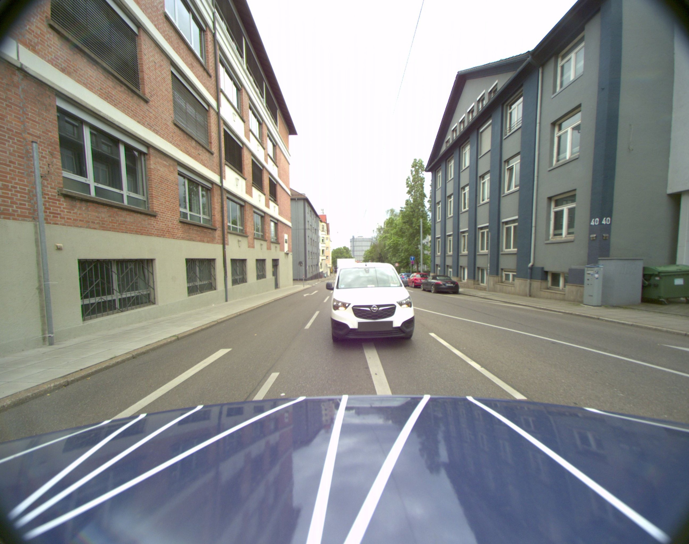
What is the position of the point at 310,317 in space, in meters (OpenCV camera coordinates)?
(-1.34, 1.64, 9.21)

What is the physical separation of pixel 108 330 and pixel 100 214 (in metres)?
3.11

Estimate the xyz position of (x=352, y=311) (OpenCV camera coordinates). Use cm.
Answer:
(14, 70, 465)

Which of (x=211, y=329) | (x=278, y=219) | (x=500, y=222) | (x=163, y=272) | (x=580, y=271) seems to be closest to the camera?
(x=211, y=329)

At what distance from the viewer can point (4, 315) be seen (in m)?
4.57

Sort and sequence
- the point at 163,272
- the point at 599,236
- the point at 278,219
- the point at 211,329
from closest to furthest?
the point at 211,329
the point at 163,272
the point at 599,236
the point at 278,219

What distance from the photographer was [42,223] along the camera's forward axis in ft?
17.1

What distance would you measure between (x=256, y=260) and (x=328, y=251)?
60823 millimetres

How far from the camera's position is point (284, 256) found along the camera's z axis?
25029 millimetres

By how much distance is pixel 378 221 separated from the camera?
62.4m

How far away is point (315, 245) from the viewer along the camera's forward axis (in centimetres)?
5128

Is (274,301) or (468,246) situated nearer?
(274,301)

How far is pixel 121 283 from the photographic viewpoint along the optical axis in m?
7.15

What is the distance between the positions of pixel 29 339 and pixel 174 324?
10.3ft

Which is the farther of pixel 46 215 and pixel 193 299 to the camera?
pixel 193 299

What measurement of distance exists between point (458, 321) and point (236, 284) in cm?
1227

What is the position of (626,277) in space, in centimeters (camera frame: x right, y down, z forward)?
(1082, 13, 932)

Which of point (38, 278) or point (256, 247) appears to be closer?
point (38, 278)

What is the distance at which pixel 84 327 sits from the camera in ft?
19.9

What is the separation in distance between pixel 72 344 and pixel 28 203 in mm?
3175

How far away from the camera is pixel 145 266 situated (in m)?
8.10

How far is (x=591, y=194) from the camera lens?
33.6 feet

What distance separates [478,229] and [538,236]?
20.3 ft
